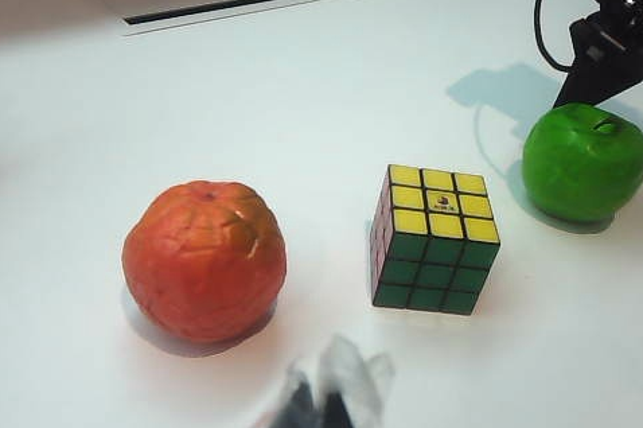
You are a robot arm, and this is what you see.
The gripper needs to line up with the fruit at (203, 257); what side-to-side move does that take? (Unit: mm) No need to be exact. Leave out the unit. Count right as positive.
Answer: -65
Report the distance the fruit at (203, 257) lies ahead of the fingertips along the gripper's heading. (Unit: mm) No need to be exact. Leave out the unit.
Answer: 144
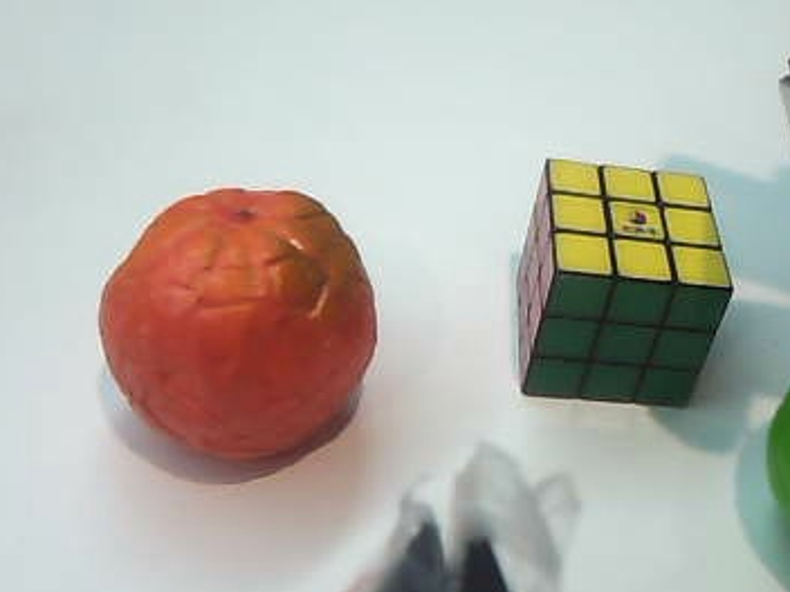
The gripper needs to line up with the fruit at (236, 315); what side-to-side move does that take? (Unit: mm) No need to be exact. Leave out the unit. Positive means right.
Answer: -71
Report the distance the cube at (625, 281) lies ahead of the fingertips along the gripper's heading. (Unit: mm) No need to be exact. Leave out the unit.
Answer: 189
